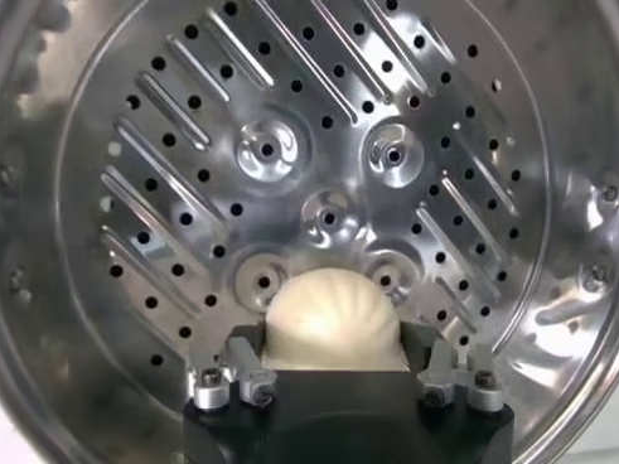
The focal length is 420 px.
Question: Give me the depth of pixel (367,294). I need it in m.
Answer: 0.238m.

Question: At what distance from the camera does pixel (221,438) appear, in m?
Answer: 0.133m.

Question: How far away from the viewer does pixel (425,28) sit, in m?
Answer: 0.229m.

Question: Quick one: depth of pixel (383,407), in m?
Answer: 0.145m.

Question: What's the length of the vector from pixel (367,294) to pixel (221,438), in m?
Answer: 0.125m.

